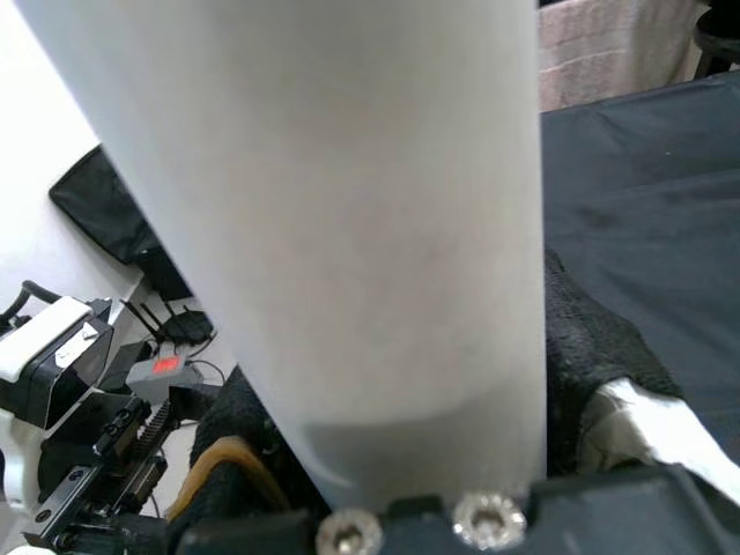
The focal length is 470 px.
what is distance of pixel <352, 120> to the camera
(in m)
0.04 metres
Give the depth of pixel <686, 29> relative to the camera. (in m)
0.76 metres
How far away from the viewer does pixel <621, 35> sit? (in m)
0.79 metres
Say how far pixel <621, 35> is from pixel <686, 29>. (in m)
0.09 metres
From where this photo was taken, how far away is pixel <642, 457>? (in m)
0.06 metres
